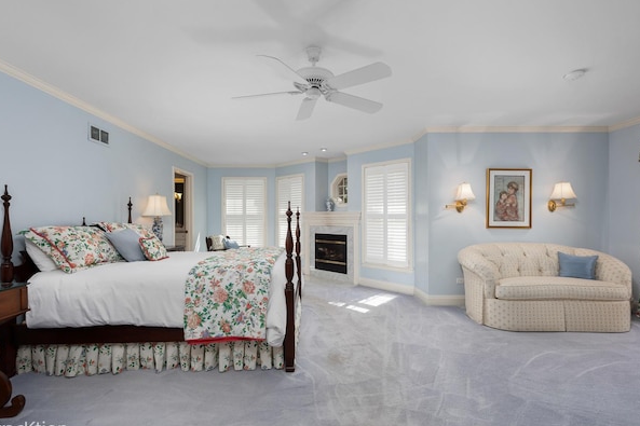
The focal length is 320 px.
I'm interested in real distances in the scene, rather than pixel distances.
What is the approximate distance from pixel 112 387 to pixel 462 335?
3144mm

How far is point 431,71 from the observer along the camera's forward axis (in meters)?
2.72

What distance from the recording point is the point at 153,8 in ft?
6.17

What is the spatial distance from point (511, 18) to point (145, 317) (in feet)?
10.7

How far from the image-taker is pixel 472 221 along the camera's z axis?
14.7 ft

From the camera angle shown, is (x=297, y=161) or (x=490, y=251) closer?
(x=490, y=251)

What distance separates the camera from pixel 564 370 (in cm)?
259

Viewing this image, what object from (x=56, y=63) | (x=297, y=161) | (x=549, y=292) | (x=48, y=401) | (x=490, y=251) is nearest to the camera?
(x=48, y=401)

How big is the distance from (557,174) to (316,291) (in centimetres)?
384

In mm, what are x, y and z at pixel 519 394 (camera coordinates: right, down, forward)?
(1394, 1267, 2242)

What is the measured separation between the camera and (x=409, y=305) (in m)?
4.43

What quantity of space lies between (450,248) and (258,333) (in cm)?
311

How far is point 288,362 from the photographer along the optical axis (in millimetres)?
2561

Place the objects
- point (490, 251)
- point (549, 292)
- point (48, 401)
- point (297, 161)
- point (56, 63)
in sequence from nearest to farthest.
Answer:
1. point (48, 401)
2. point (56, 63)
3. point (549, 292)
4. point (490, 251)
5. point (297, 161)

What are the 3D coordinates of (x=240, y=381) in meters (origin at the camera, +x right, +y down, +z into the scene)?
(-0.61, 1.28, 2.42)

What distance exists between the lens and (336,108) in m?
3.67

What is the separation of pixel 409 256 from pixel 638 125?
10.7 ft

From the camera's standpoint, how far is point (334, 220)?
6.18 m

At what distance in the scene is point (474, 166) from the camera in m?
4.48

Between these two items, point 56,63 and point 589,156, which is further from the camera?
point 589,156

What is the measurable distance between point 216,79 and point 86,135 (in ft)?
5.73

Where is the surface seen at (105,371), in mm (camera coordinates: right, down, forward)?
(-1711, 1265, 2544)
